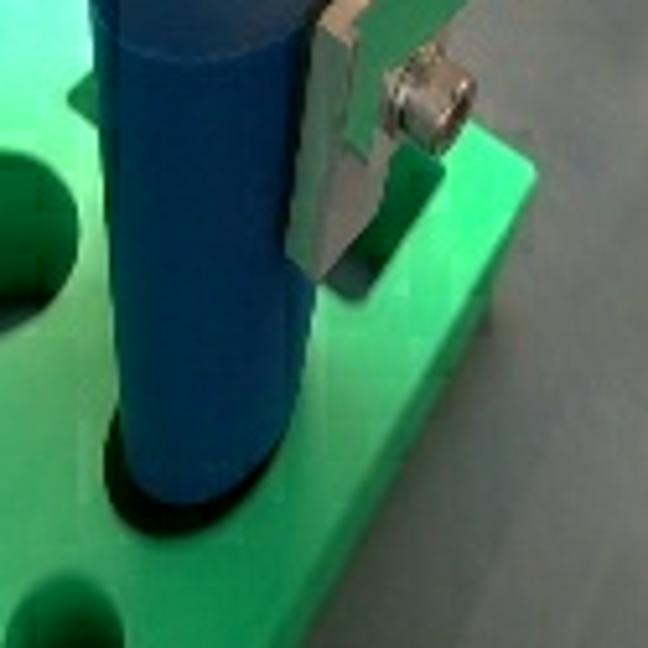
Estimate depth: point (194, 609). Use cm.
about 17.5 cm

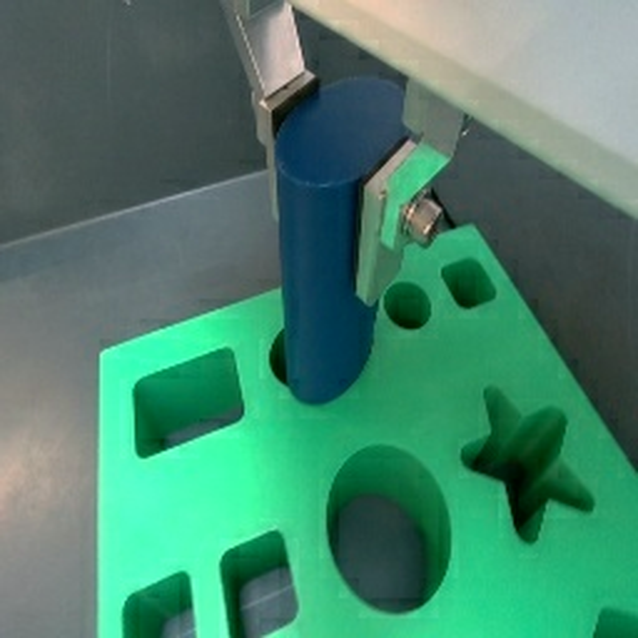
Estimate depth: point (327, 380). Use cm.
about 17.5 cm

